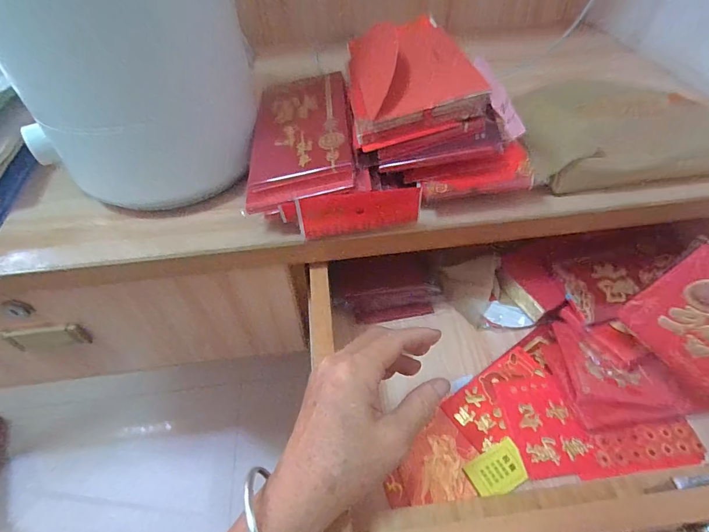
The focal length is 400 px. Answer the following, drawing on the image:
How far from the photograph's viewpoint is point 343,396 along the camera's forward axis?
229 millimetres

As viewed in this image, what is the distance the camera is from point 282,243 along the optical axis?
34.6cm

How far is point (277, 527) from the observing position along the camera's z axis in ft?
0.673

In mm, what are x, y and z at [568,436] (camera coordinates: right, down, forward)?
(199, 159, 369)

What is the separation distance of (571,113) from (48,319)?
0.544m

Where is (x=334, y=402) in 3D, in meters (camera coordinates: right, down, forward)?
(-0.011, 0.079, 0.229)

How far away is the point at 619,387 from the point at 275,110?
432 mm

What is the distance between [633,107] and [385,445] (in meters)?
0.397

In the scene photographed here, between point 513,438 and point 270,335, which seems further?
point 270,335

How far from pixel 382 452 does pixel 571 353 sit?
0.927 ft

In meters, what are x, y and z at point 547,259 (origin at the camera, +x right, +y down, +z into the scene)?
(0.219, -0.007, 0.449)

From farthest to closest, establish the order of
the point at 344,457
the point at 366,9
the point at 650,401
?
the point at 366,9 > the point at 650,401 > the point at 344,457

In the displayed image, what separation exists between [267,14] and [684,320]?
0.672 meters

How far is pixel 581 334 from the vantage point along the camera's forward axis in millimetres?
426

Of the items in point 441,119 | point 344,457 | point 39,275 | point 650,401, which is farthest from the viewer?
point 650,401

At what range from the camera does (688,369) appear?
33.6 cm

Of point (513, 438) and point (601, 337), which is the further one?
point (601, 337)

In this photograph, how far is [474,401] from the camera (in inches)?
15.46

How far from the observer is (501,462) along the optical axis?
35.7cm

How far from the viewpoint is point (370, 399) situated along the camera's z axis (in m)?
0.231

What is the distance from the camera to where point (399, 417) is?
0.777 feet

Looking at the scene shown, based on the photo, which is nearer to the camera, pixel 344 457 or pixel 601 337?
pixel 344 457

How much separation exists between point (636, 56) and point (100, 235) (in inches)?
29.25
